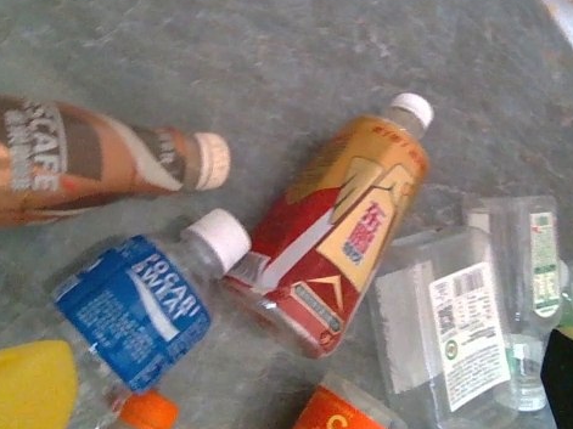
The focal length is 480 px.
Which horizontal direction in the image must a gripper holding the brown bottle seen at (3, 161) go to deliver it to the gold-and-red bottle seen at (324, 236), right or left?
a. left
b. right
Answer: b
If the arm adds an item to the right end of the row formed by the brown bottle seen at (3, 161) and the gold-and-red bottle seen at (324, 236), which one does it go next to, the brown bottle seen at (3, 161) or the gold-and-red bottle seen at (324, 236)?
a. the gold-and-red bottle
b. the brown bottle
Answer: a
